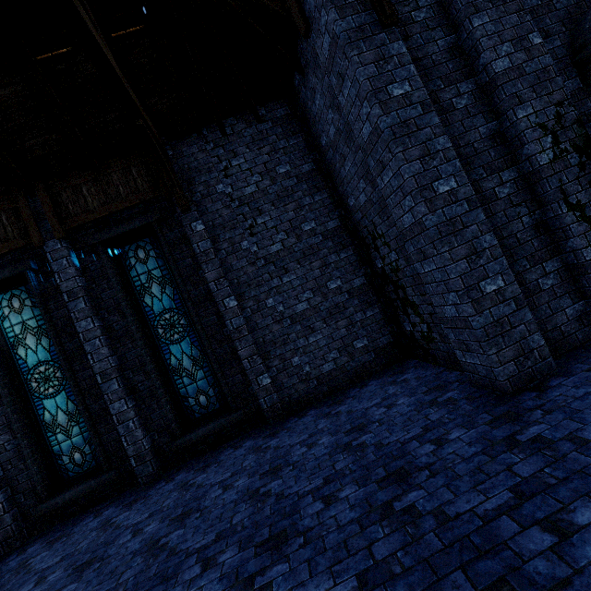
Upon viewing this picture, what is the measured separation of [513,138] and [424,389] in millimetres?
4176

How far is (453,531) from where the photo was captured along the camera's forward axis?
2.44 m

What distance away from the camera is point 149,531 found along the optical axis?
450 cm

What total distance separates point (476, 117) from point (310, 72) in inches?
134

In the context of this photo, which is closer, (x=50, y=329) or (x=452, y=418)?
(x=452, y=418)

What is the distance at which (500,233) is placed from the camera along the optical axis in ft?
14.4

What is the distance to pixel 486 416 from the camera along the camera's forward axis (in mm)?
3707

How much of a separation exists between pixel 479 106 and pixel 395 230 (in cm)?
215

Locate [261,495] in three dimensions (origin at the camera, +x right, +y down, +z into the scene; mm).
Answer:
(-473, 2804, 4145)

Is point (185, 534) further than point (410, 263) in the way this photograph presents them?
No

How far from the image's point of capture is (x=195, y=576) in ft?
10.5

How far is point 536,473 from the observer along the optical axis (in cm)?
263

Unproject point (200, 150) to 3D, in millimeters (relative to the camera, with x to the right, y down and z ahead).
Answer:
(-2286, -3490, 7137)

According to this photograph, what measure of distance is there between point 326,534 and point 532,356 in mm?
3411

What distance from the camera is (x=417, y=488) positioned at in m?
3.06

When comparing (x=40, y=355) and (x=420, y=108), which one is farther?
(x=40, y=355)

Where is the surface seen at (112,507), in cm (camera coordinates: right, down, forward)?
(-374, 433, 603)

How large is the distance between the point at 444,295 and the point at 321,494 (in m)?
3.14

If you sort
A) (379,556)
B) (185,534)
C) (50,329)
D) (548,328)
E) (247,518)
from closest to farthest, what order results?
(379,556) < (247,518) < (185,534) < (548,328) < (50,329)

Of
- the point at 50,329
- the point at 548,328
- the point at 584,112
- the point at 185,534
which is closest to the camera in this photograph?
the point at 185,534

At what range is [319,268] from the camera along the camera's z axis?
7160mm

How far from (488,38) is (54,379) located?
1046 centimetres

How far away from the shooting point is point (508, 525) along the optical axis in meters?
2.29
